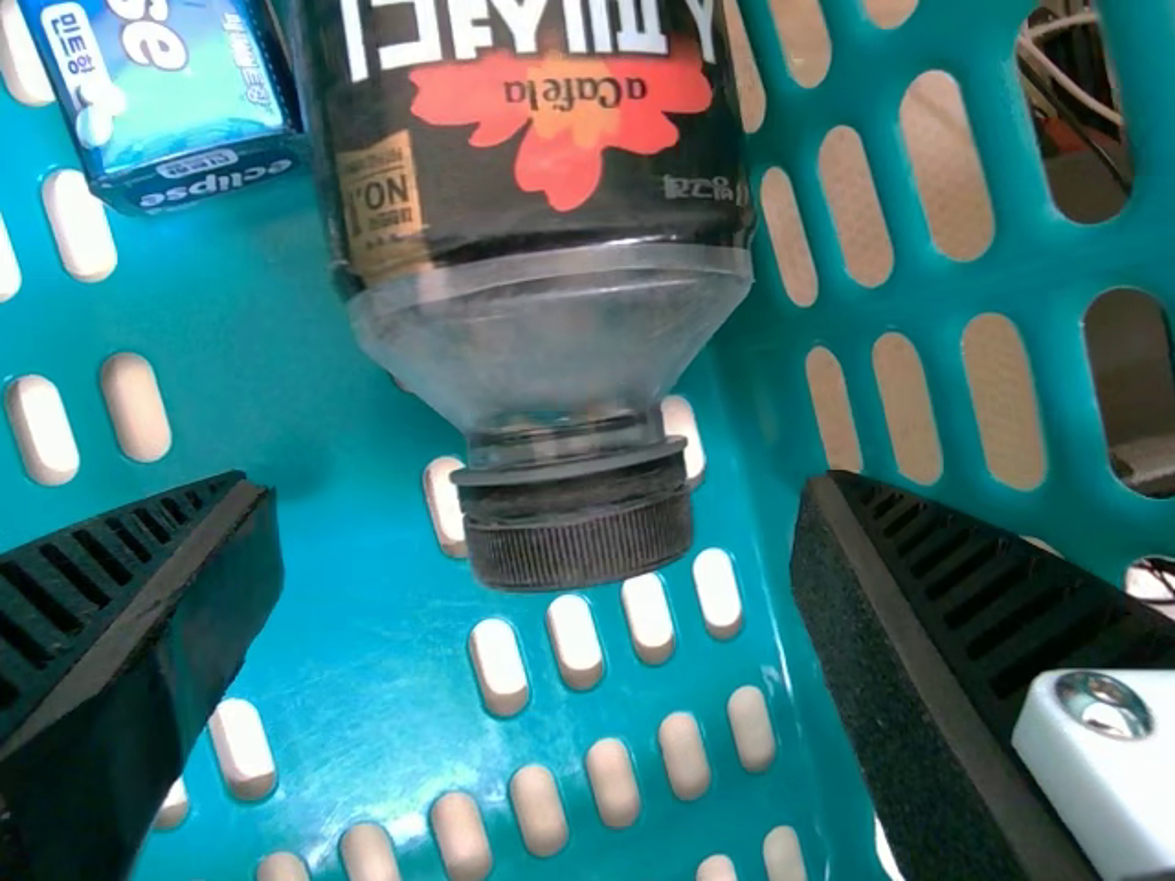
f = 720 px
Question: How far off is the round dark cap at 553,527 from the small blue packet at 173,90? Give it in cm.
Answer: Looks like 9.8 cm.

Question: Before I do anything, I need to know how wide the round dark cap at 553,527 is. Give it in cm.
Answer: 1.8 cm, roughly.

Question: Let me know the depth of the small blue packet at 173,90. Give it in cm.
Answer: 12.0 cm from the camera.

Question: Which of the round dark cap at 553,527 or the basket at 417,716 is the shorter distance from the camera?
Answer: The round dark cap sits closer.

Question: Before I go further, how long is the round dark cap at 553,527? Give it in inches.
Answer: close to 1.4 in

